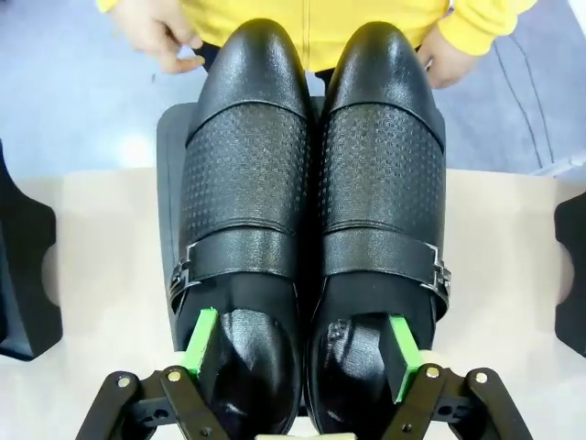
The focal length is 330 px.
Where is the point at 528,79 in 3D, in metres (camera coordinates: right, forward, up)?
(1.080, 1.145, 0.676)

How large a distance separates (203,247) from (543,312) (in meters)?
0.38

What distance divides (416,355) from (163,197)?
0.659ft

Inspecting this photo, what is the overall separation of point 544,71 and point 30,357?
195.6 centimetres

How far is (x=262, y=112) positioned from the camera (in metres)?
0.16

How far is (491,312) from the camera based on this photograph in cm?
30.8

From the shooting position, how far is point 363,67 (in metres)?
0.17

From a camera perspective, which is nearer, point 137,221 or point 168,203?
point 168,203

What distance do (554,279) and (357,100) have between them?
337 millimetres

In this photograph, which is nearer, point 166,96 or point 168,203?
point 168,203

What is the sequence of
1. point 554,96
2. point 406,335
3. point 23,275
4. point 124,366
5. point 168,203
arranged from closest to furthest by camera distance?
point 406,335 < point 168,203 < point 23,275 < point 124,366 < point 554,96

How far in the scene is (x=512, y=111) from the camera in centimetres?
114.0

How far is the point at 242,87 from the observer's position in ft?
0.54

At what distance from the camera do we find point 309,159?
166 millimetres

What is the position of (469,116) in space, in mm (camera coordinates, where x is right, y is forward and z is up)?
(701, 1151, 438)

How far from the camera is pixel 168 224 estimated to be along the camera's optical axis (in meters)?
0.23

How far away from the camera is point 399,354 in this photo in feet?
0.34

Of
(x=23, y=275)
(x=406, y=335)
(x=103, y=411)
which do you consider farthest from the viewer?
(x=23, y=275)

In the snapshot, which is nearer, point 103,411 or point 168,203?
point 103,411

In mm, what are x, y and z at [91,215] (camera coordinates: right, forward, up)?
(-243, 347, 13)

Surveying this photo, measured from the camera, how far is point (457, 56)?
33.7 cm

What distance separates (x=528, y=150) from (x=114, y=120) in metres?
1.73

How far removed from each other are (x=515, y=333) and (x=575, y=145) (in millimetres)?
1407
